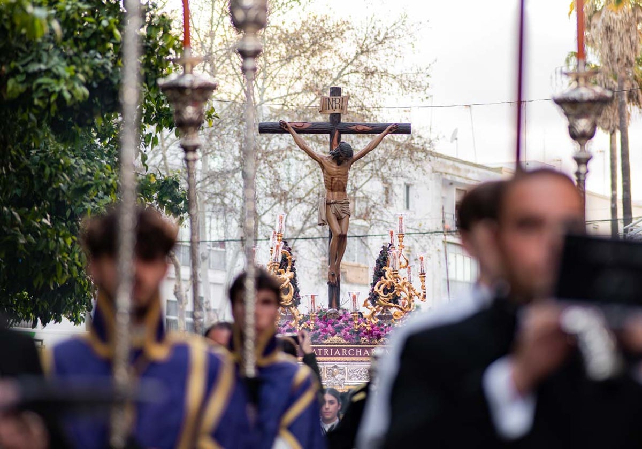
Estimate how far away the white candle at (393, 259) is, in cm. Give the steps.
Edge pixels: (392, 249), (393, 270)
Real span ~ 31.9 cm
Apparent span = sqrt((393 - 392)**2 + (270 - 249)**2) = 21 px
Focal length ~ 1940 px
Depth = focal length * real span / apparent span = 1940 * 31.9 / 21 = 2947.0 cm
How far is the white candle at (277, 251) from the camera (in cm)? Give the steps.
Edge pixels: (282, 240), (278, 263)
Real span ~ 34.0 cm
Apparent span = sqrt((282 - 278)**2 + (263 - 240)**2) = 23 px
Depth = focal length * real span / apparent span = 1940 * 34.0 / 23 = 2867.8 cm
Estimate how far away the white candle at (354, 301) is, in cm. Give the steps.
Edge pixels: (353, 291), (355, 312)
Real span ~ 30.5 cm
Apparent span = sqrt((355 - 353)**2 + (312 - 291)**2) = 21 px
Depth = focal length * real span / apparent span = 1940 * 30.5 / 21 = 2817.6 cm
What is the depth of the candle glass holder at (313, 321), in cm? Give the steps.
Edge pixels: (313, 311), (312, 330)
Real span ~ 26.8 cm
Apparent span = sqrt((313 - 312)**2 + (330 - 311)**2) = 19 px
Depth = focal length * real span / apparent span = 1940 * 26.8 / 19 = 2736.4 cm
